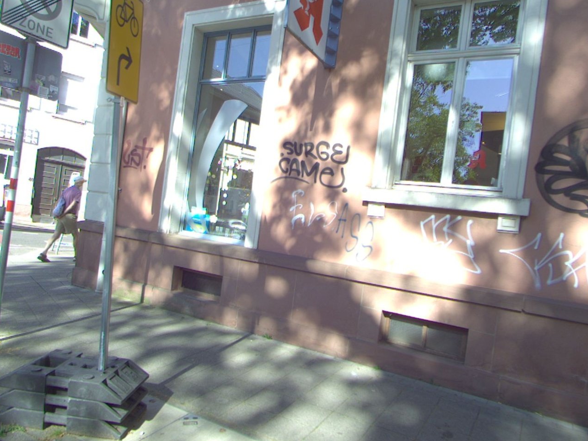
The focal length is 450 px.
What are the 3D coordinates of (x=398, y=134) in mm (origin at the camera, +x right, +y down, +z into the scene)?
(1032, -817, 4546)

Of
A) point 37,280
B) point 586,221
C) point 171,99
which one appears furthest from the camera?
point 37,280

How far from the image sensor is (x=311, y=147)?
16.0 feet

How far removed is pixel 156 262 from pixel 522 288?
415cm

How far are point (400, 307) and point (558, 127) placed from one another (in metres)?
1.99

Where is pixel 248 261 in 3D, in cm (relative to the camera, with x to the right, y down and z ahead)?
(-52, 45, 508)

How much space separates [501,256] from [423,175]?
3892 mm

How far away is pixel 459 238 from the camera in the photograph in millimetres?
4129

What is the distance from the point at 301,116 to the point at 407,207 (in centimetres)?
151

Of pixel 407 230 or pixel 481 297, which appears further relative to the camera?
pixel 407 230

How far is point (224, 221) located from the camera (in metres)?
9.61

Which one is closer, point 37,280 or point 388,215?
point 388,215

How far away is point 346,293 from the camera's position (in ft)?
14.8

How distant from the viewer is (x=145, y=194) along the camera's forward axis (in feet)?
19.8

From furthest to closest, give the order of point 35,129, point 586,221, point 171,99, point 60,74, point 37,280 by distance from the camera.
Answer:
point 35,129 > point 37,280 > point 171,99 > point 60,74 > point 586,221

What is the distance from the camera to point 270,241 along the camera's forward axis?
508cm

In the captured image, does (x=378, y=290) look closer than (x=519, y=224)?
No

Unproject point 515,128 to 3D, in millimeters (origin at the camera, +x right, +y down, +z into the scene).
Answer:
(1957, -788, 4094)

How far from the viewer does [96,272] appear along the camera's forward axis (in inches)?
248

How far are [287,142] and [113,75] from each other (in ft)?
8.72

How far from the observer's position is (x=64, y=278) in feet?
22.9

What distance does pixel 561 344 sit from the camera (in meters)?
3.64

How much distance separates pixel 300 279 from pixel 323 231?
55 centimetres
